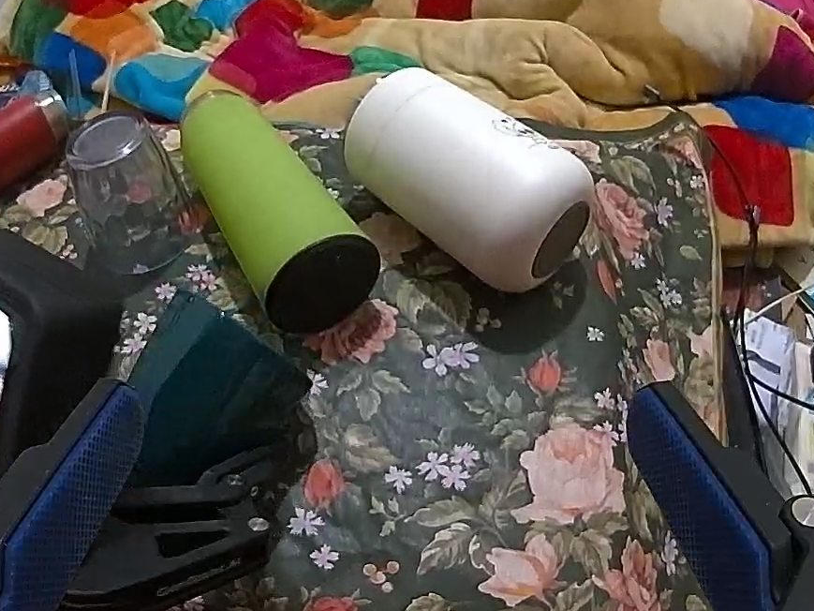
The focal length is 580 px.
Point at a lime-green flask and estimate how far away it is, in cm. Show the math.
Location: (275, 206)
Endpoints: (224, 237), (320, 181)
Span in the image = √((320 - 224)² + (237 - 181)²) = 111 px
Real span ≈ 6.2 cm
Depth = focal length · real span / span in the image = 580 · 6.2 / 111 = 32.4 cm
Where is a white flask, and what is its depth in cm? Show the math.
Location: (473, 178)
Endpoints: (422, 234), (512, 118)
Span in the image = √((512 - 422)² + (234 - 118)²) = 147 px
Real span ≈ 7.9 cm
Depth = focal length · real span / span in the image = 580 · 7.9 / 147 = 31.2 cm
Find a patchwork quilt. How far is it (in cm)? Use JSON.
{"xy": [229, 1], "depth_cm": 86.5}
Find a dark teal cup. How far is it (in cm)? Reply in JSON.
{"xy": [209, 394], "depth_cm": 21.6}
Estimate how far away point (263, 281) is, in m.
0.277
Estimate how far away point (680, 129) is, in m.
0.510
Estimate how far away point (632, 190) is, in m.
0.427
